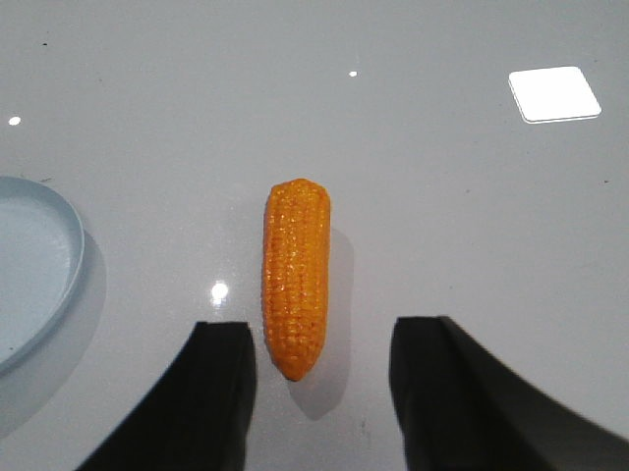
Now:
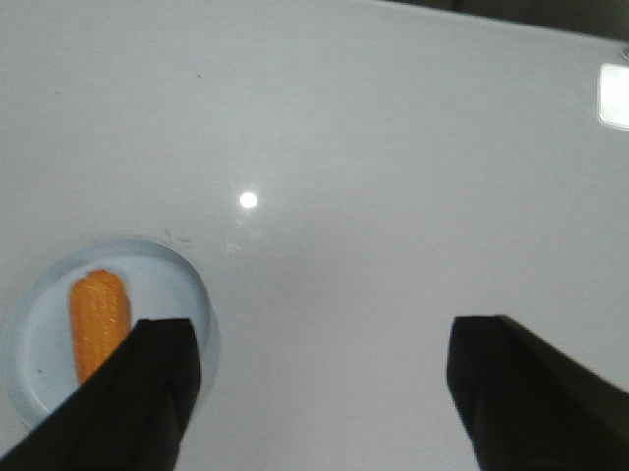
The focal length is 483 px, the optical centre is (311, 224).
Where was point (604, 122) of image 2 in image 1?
out of view
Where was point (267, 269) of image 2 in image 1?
[146, 177]
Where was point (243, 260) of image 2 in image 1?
[117, 177]
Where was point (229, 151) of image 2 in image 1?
[90, 93]
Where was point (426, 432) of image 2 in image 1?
[363, 272]
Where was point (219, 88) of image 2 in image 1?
[74, 49]
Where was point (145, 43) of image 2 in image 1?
out of view
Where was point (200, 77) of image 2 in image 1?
[53, 46]
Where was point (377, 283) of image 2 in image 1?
[274, 155]
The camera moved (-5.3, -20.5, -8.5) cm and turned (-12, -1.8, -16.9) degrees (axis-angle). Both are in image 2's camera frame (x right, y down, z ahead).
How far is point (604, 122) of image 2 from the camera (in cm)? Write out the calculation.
In image 1: out of view, so can't triangulate
Depth by eye ≈ 56.4 cm
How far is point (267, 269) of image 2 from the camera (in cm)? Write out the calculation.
In image 1: (146, 177)
Lens distortion: small
With the camera's turn undone = (146, 177) rotated by (12, 1.8, 16.9) degrees = (191, 27)
Shift in y = 27 - 269 = -242 px
Pixels from centre = 27 - 224 = -197 px
Depth = (focal length · move down - pixels from centre · move ahead) / shift = (483 · (-20.5) - (-197) · (-8.5)) / (-242) = (-9901.5 - 1674.5) / (-242) = -11576 / (-242) = 47.8 cm
